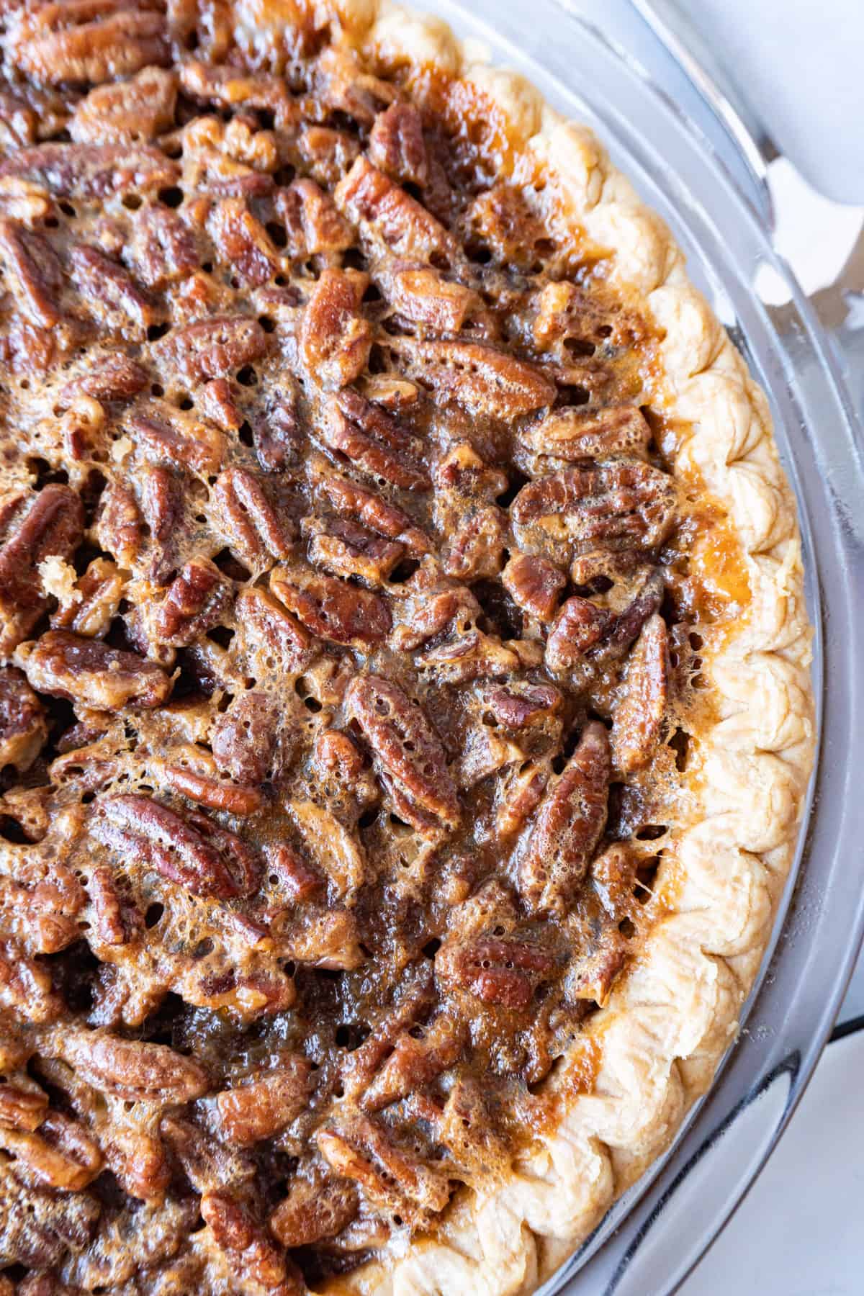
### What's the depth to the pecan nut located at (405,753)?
approximately 8.6 inches

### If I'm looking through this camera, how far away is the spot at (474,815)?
approximately 8.9 inches

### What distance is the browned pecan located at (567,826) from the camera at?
approximately 8.8 inches

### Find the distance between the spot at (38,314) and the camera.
approximately 9.0 inches

